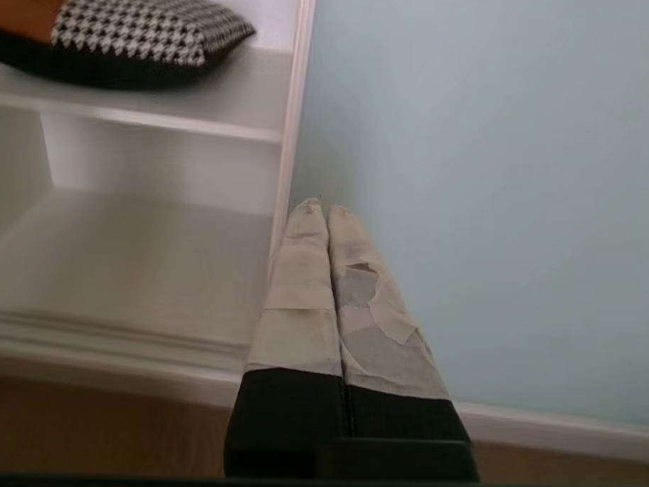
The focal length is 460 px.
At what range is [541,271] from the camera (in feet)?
2.292

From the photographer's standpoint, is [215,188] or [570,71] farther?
[215,188]

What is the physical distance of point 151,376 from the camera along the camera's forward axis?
801mm

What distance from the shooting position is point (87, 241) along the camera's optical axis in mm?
1026

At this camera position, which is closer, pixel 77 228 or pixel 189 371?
pixel 189 371

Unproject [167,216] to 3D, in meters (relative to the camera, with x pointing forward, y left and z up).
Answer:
(1.164, 0.420, 0.072)

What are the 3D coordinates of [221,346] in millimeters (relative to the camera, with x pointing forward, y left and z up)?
(865, 205, -198)

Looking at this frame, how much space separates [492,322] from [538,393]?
0.728 feet

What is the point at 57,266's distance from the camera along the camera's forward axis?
94.5cm

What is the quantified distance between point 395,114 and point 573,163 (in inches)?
9.32

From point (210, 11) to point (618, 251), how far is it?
0.759 metres

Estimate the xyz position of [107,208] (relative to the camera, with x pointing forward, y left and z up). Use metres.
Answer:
(1.140, 0.576, 0.093)

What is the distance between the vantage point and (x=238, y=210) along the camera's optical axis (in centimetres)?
123.7

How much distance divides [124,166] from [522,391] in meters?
1.049

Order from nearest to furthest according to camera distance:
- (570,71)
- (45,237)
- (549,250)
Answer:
(570,71)
(549,250)
(45,237)

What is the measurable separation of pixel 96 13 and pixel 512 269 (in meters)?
0.705

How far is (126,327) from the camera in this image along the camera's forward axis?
853 millimetres

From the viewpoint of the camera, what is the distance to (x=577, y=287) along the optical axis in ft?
2.360

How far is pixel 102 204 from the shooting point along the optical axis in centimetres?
114.8

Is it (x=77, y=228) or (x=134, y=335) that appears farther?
(x=77, y=228)

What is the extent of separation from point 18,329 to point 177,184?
1.757 ft

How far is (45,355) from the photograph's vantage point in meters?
0.775

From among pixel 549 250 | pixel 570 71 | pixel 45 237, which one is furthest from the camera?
pixel 45 237
